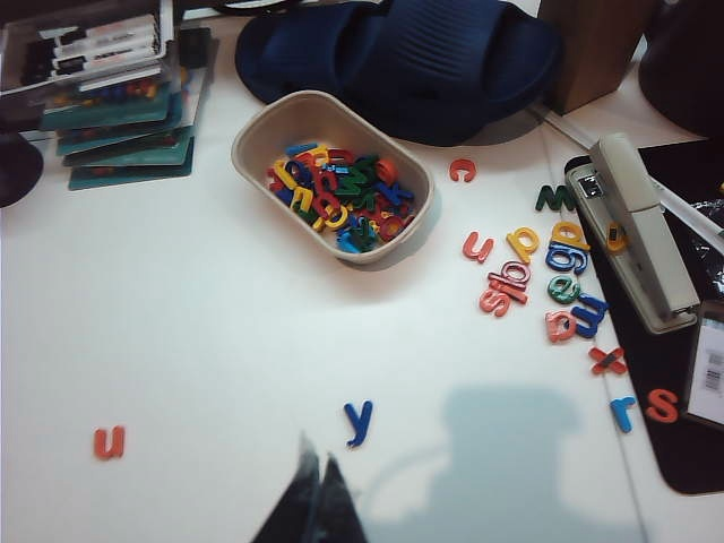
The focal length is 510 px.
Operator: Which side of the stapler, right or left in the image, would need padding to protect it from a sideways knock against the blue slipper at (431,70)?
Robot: left
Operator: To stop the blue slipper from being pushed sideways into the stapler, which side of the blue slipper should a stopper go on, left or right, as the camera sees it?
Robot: right
